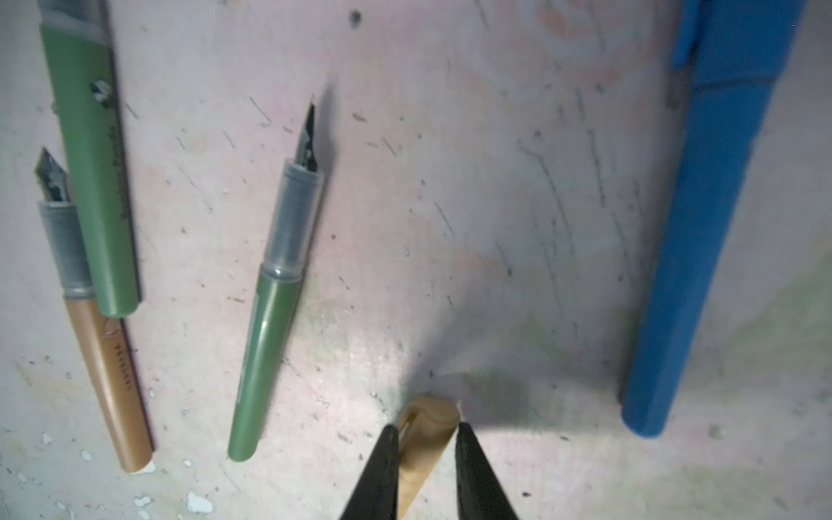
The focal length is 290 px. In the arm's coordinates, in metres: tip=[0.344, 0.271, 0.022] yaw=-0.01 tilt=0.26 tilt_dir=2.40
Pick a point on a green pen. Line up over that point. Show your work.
Green pen: at (301, 183)
Where the gripper would land: (421, 436)
Error right in the picture ≈ -0.032 m
Error up in the picture ≈ 0.075 m
Picture right, in the arm's axes = (cos(yaw), sin(yaw)) = (cos(-0.01), sin(-0.01)) = (1.000, -0.010)
Picture up, in the arm's axes = (-sin(yaw), cos(yaw)) = (0.010, 1.000)
Move = error right × picture right + error up × picture up = -0.032 × (1.000, -0.010) + 0.075 × (0.010, 1.000) = (-0.031, 0.075) m
Target = tip + move = (0.344, 0.271) + (-0.031, 0.075) = (0.313, 0.346) m
Distance to move = √((-0.031)² + 0.075²) = 0.081 m
Lined up to begin with (within 0.02 m)? 0.081 ≥ 0.02, so no
